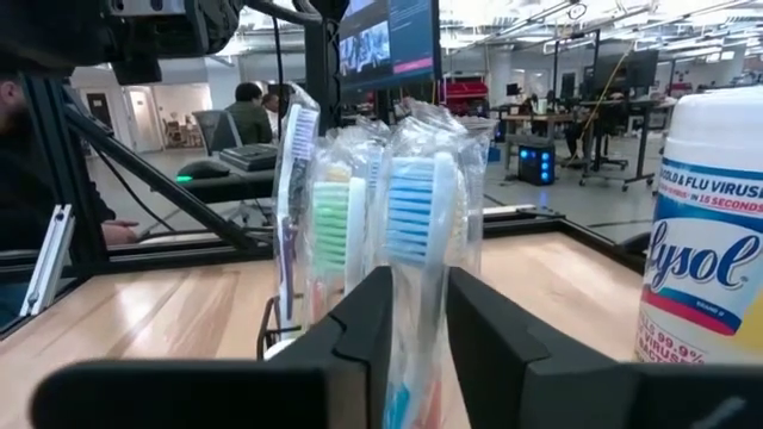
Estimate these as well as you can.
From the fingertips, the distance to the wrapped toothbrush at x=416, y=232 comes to 1.5 centimeters.
